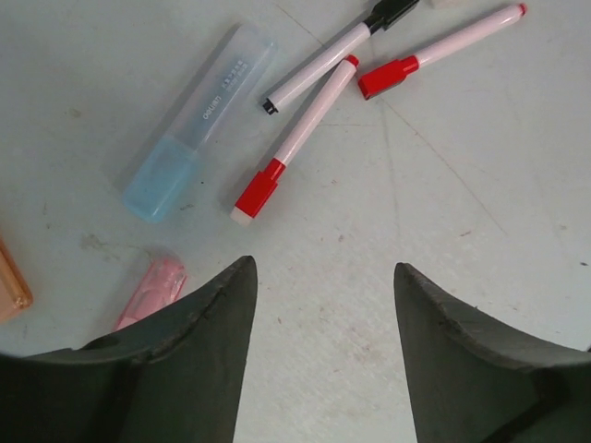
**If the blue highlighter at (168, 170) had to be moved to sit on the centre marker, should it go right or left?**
right

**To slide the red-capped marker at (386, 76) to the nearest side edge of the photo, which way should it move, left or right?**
right

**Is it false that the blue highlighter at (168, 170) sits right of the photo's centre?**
yes

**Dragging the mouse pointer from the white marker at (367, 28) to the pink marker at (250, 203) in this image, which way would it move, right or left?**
left

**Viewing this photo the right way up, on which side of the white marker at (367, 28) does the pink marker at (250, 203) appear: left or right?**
left

